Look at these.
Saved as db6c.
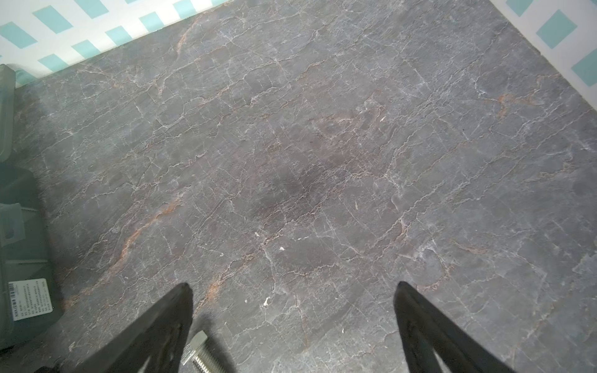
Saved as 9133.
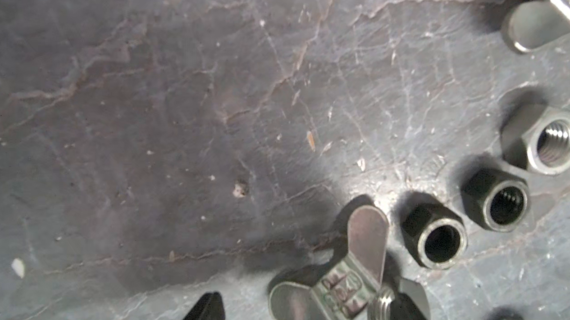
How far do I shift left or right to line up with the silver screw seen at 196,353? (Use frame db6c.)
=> left: 81 millimetres
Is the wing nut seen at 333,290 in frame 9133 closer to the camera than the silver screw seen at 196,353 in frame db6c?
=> yes
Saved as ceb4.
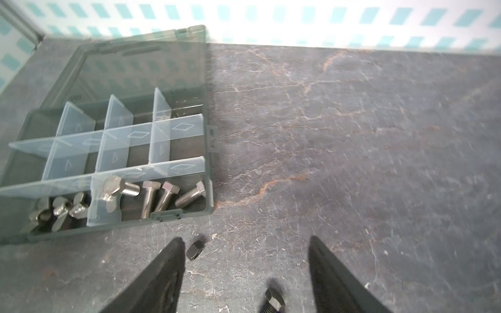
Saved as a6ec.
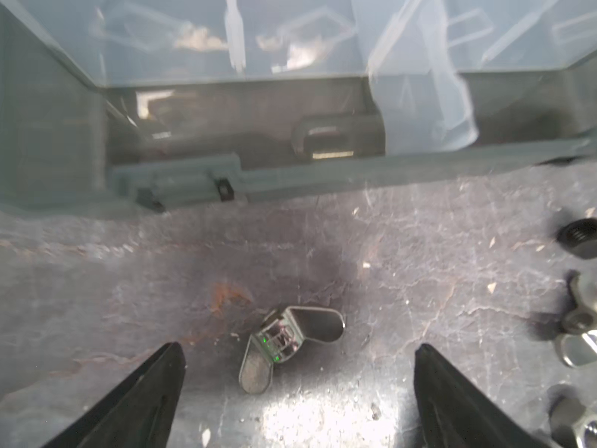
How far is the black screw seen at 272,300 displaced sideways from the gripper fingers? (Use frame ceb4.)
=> right: 31 millimetres
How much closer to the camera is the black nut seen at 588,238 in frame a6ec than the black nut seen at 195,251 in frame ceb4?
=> 85 millimetres
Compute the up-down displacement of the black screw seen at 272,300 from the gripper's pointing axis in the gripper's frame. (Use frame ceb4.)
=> down: 146 millimetres
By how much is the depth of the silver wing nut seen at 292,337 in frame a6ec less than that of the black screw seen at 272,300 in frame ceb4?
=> 75 millimetres
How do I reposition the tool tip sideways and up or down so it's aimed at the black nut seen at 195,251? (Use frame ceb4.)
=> left: 63 millimetres, then down: 121 millimetres
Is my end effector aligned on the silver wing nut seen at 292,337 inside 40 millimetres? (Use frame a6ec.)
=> yes
